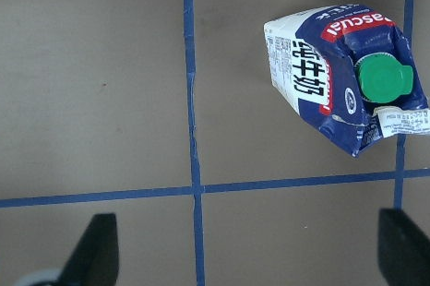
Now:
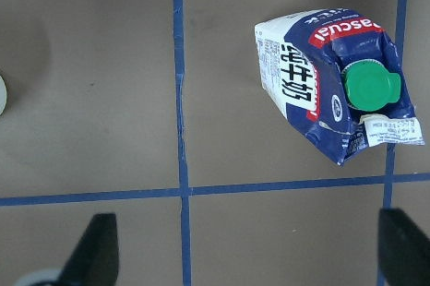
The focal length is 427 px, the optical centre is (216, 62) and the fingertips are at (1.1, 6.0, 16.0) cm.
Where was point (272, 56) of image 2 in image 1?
[283, 53]
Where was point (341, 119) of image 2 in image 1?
[355, 111]
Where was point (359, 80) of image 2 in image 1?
[372, 73]
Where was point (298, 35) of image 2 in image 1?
[310, 31]
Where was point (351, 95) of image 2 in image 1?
[365, 87]
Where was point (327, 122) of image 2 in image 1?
[340, 115]
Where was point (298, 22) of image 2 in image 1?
[309, 18]
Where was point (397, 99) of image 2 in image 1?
[410, 90]
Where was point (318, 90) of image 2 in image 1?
[331, 85]
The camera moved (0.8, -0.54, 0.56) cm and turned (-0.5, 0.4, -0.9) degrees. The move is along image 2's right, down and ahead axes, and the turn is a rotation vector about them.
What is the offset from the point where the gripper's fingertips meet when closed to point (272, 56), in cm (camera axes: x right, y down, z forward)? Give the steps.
Same point in image 1: (283, 53)
Lens distortion: small
Corrected for the turn = (283, 53) rotated by (0.5, -0.4, 0.9) degrees = (280, 50)
Parallax in x = 280 - 272 = 8 px, too small to triangulate
Estimated depth: about 38.0 cm
Right of the camera = (x - centre x) * depth / focal length = (272 - 216) * 38.0 / 427 = 5.0 cm
Down from the camera = (y - centre y) * depth / focal length = (56 - 62) * 38.0 / 427 = -0.5 cm
Offset = (right, down, depth) - fingertips = (5.0, -0.5, 38.0) - (1.1, 6.0, 16.0) = (3.9, -6.5, 22.0) cm
Would the fingertips close on that exact spot? no
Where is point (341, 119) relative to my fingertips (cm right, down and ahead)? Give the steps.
Same point in image 1: (355, 111)
Lens distortion: small
Corrected for the turn = (355, 111) rotated by (0.5, -0.4, 0.9) degrees = (351, 109)
Parallax in x = 351 - 341 = 10 px
Pixels from centre = 351 - 216 = 135 px
Depth = (focal length * move right - pixels from centre * move ahead) / parallax = (427 * 0.8 - 135 * 0.56) / 10 = (341.6 - 75.6) / 10 = 266 / 10 = 26.6 cm
Right of the camera = (x - centre x) * depth / focal length = (341 - 216) * 26.6 / 427 = 7.8 cm
Down from the camera = (y - centre y) * depth / focal length = (119 - 62) * 26.6 / 427 = 3.6 cm
Offset = (right, down, depth) - fingertips = (7.8, 3.6, 26.6) - (1.1, 6.0, 16.0) = (6.7, -2.4, 10.6) cm
Would the fingertips close on that exact spot? no
